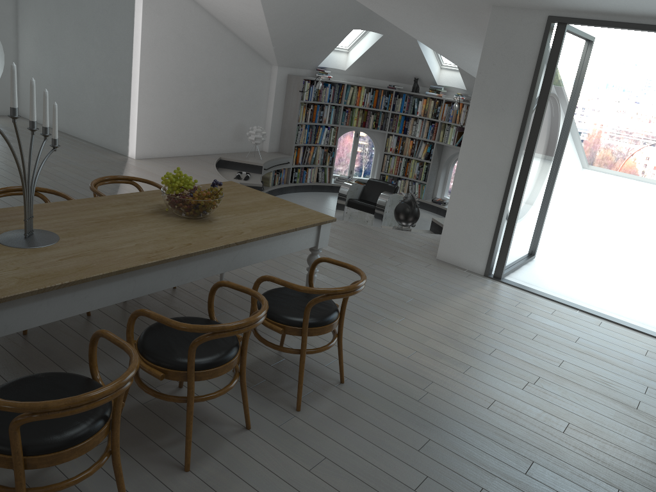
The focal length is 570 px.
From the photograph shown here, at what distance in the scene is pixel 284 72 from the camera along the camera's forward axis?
975 centimetres

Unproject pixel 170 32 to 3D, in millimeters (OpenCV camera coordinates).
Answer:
(-2182, -2727, 7877)

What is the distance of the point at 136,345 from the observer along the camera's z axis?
2596mm

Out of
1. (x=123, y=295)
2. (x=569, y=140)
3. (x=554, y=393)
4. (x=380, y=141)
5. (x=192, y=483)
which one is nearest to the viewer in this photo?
(x=192, y=483)

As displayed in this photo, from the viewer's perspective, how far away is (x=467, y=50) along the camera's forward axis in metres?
6.19

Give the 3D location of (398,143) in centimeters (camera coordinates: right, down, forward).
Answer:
(132, -160, 1060)

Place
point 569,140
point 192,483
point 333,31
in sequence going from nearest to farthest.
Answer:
point 192,483 → point 569,140 → point 333,31

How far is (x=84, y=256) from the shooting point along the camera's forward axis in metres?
2.59

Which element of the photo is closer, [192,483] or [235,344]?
[192,483]

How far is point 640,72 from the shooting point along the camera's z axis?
19.5 metres

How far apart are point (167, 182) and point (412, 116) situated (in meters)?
7.90

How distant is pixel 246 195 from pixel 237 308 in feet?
2.69

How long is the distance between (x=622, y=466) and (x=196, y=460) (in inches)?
86.9

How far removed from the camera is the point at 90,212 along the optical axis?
10.4 ft

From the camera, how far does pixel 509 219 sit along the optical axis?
17.5 feet

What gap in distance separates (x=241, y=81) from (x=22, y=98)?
3.86 m

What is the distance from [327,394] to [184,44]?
251 inches

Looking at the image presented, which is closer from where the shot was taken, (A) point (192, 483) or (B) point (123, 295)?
(A) point (192, 483)

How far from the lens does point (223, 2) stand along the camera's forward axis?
25.1 feet

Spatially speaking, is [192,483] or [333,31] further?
[333,31]

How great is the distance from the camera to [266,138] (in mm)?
9988

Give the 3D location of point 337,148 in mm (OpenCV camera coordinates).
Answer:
(469, -3807, 26805)

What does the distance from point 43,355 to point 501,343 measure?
3050mm
